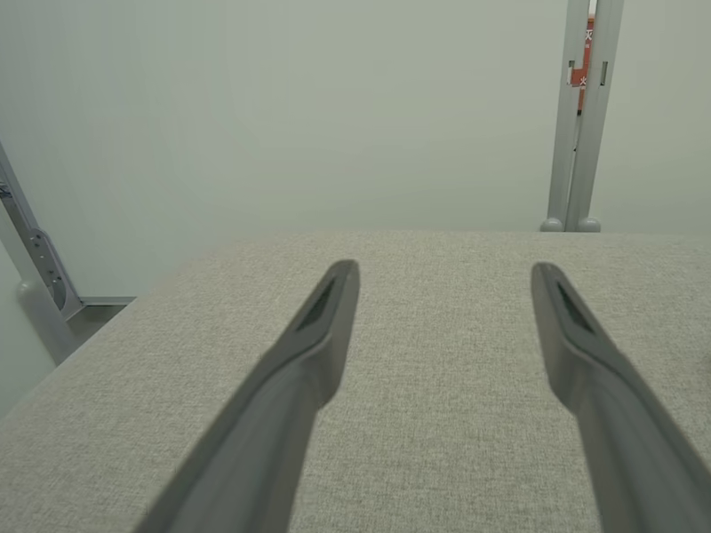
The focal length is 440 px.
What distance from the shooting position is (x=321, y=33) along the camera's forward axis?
657 millimetres

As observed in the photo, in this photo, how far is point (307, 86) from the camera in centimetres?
70.2

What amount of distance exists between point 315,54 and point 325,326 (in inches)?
26.85

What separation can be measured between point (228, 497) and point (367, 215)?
745 mm

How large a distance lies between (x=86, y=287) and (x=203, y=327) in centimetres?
79.0

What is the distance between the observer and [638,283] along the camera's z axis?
313mm

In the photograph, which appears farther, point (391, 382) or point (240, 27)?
point (240, 27)

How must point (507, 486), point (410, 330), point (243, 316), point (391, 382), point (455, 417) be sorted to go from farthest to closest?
point (243, 316) > point (410, 330) > point (391, 382) > point (455, 417) > point (507, 486)

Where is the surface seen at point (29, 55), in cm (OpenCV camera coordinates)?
(-52.8, -34.5, 76.6)

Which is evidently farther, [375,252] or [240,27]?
[240,27]

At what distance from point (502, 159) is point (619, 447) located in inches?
27.40

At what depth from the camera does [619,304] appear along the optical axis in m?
0.29

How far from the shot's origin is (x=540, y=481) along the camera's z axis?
20.0cm

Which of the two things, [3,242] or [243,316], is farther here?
[3,242]

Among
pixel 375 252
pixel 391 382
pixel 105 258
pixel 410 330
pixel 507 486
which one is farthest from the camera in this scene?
pixel 105 258

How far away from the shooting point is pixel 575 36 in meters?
0.58

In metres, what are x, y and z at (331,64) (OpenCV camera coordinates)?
(-0.037, -0.315, 0.676)

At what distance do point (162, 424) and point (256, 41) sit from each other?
1.968 feet

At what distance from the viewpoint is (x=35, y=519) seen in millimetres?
240

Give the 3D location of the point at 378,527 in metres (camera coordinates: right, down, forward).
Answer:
(0.011, 0.119, 0.200)

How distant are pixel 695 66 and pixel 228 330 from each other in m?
0.72

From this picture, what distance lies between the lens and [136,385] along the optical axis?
12.42 inches

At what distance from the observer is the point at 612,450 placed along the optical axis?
60mm
